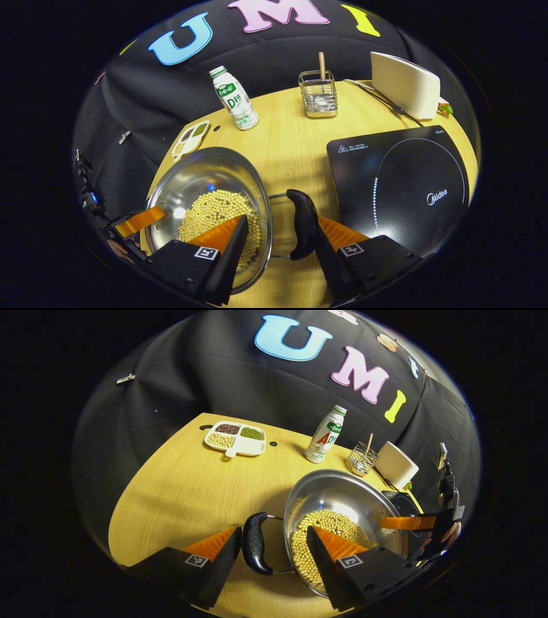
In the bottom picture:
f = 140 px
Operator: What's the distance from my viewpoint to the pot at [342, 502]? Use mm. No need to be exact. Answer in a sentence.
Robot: The camera is 263 mm from the pot at [342, 502].
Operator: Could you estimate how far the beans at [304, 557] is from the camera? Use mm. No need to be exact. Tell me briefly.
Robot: Estimated at 156 mm.
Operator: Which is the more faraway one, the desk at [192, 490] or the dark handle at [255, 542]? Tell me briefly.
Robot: Looks like the desk.
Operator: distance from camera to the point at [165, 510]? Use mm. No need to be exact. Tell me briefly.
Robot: Depth: 145 mm.
